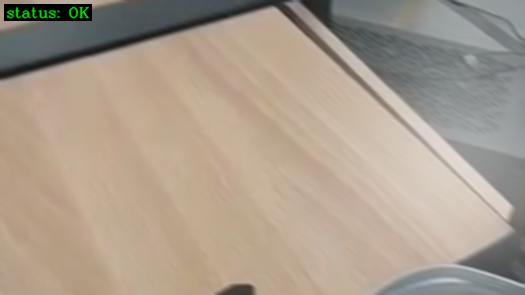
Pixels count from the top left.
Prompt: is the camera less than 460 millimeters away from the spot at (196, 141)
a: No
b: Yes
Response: b: Yes

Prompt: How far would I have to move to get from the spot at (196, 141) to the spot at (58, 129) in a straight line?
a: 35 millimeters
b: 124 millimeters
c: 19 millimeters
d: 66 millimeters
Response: d: 66 millimeters

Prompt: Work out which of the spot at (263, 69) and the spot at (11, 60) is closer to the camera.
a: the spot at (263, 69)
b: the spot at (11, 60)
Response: b: the spot at (11, 60)

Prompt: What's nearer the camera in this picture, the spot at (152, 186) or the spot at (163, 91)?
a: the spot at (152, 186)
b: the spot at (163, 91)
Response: a: the spot at (152, 186)

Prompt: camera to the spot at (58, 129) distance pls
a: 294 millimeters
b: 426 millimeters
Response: a: 294 millimeters

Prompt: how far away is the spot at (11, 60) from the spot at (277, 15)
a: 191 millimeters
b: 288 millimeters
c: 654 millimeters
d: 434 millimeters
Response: b: 288 millimeters

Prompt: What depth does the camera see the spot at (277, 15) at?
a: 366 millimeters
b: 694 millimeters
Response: a: 366 millimeters

